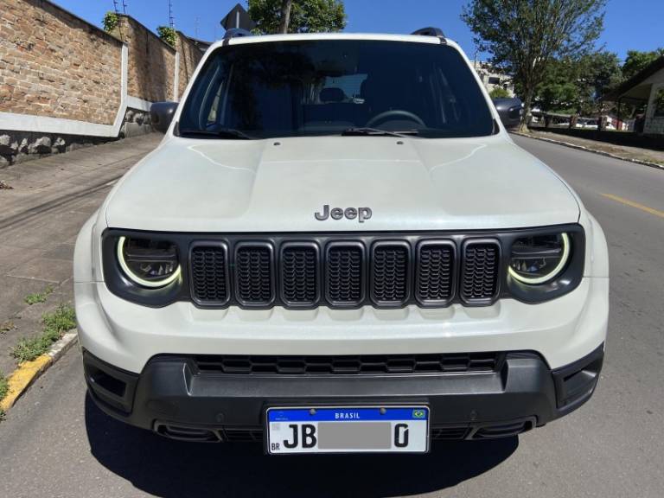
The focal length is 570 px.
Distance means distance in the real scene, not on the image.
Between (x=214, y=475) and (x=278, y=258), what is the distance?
1179 mm

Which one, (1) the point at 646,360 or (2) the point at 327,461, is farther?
(1) the point at 646,360

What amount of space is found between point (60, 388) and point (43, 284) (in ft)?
5.44

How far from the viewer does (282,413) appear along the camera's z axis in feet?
6.56

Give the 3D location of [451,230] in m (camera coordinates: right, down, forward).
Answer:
(0.42, -0.07, 2.04)

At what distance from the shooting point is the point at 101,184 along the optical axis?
8.70 m

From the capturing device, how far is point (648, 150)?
21.7m

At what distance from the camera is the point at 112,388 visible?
2.15 metres

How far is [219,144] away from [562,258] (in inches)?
68.5

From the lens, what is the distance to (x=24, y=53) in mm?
9312

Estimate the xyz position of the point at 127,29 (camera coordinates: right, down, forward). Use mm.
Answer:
(-4964, -5321, 13930)

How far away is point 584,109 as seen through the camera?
2717 inches

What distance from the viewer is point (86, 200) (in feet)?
25.1

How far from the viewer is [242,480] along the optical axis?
2547 millimetres

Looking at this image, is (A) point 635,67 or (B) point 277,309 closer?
(B) point 277,309

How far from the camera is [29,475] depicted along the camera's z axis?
2.52 metres

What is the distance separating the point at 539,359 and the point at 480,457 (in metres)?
0.91

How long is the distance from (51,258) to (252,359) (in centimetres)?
401

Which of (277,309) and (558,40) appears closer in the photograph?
(277,309)

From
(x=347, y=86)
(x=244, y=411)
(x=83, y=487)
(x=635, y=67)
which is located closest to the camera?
(x=244, y=411)

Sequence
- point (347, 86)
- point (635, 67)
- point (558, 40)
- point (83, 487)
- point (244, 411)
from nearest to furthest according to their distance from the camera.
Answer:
point (244, 411), point (83, 487), point (347, 86), point (558, 40), point (635, 67)

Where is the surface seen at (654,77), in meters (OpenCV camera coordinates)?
(17.48, -9.31, 31.14)

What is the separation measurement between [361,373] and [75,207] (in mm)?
6226
